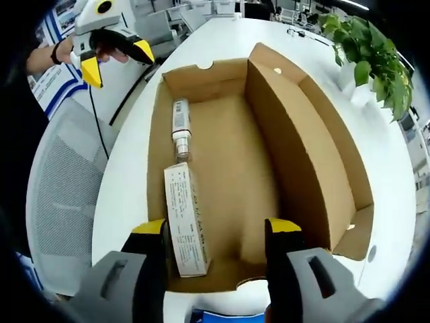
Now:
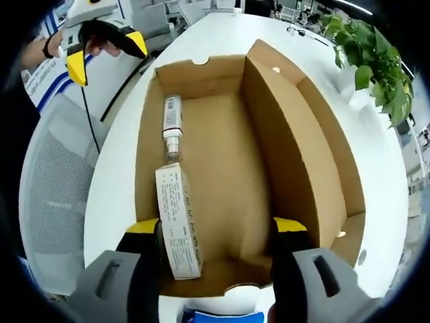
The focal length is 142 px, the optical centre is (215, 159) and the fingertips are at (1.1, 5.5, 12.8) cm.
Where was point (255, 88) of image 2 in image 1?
[259, 90]
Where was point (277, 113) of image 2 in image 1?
[281, 112]
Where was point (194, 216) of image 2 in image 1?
[201, 214]
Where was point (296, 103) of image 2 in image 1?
[299, 101]
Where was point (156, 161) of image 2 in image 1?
[166, 161]
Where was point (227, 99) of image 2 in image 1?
[232, 102]
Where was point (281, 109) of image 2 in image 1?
[285, 108]
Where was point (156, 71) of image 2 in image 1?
[163, 76]
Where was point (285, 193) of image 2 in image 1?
[292, 187]
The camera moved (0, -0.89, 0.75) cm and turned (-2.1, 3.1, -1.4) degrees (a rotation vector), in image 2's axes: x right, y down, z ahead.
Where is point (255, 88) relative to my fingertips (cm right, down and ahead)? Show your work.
Match in image 1: (259, 90)
Lens distortion: too large to triangulate
Depth by eye: about 18.6 cm
Right of the camera: about 5.9 cm
Down from the camera: about -10.4 cm
Offset = (right, down, depth) - fingertips = (5.9, -10.4, 18.6) - (1.1, 5.5, 12.8) = (4.8, -15.9, 5.8) cm
Is that point where the fingertips would close? no
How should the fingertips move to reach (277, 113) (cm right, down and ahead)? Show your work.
Match in image 1: (281, 112)
Lens distortion: too large to triangulate
Depth by eye: about 14.5 cm
Right of the camera: about 7.1 cm
Down from the camera: about -5.2 cm
Offset = (right, down, depth) - fingertips = (7.1, -5.2, 14.5) - (1.1, 5.5, 12.8) = (6.0, -10.7, 1.7) cm
Is that point where the fingertips would close? no
